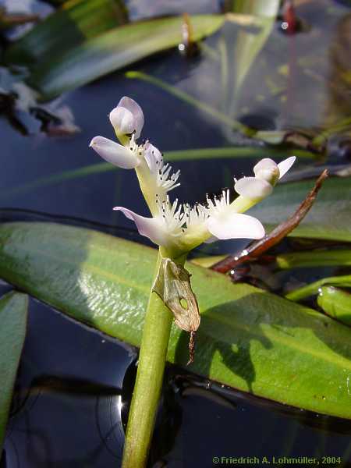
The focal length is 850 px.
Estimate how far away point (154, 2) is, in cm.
34.2
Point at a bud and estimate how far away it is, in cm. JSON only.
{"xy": [127, 119], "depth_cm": 18.8}
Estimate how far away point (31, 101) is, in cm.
29.5
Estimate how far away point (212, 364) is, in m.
0.209
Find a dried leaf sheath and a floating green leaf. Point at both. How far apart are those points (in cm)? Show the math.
Dried leaf sheath: at (178, 294), depth ~ 18.0 cm
Floating green leaf: at (112, 51), depth ~ 30.8 cm
Gap across the image ~ 8.2 cm
Depth gap = 30.8 - 18.0 = 12.8 cm
Distance = sqrt(gap across the image**2 + depth gap**2) = sqrt(8.2**2 + 12.8**2) = 15.2 cm
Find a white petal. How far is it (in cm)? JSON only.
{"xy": [235, 227], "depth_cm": 17.7}
